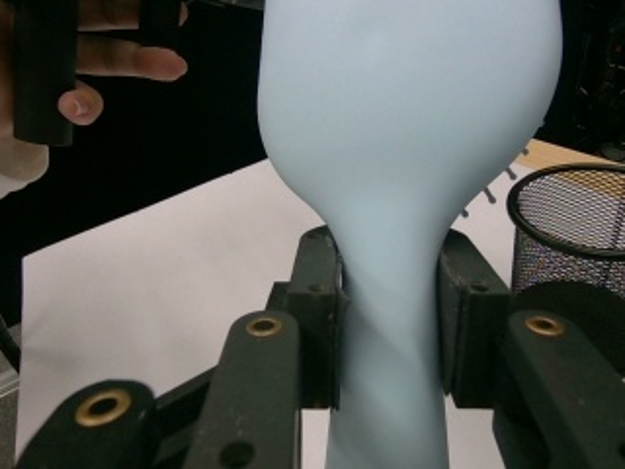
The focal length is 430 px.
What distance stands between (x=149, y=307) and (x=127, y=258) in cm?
9.5

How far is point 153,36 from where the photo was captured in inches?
8.99

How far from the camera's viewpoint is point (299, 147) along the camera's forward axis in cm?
8.2

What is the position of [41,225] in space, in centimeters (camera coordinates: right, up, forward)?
(-48.1, 1.6, 79.4)

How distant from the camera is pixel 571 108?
1.472 metres

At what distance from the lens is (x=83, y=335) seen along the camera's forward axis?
36.3 centimetres

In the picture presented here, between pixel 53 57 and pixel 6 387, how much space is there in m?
1.411

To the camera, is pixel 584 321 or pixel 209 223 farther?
pixel 209 223

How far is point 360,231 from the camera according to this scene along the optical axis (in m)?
0.084

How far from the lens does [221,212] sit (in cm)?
48.7

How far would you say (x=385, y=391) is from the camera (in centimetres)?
8.3

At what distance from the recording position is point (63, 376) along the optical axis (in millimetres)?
328

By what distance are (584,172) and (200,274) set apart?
1.040 ft

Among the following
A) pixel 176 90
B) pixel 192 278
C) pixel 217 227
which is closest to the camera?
pixel 192 278

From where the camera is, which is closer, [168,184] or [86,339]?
[86,339]

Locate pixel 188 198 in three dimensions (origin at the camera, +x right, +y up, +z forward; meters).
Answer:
(-0.150, 0.044, 0.532)
